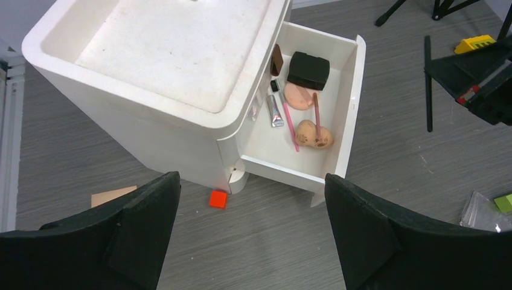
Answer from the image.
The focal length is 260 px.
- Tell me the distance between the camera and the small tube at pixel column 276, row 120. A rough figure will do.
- 16 in
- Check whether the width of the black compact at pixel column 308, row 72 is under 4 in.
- yep
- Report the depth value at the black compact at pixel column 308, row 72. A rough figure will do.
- 17 in
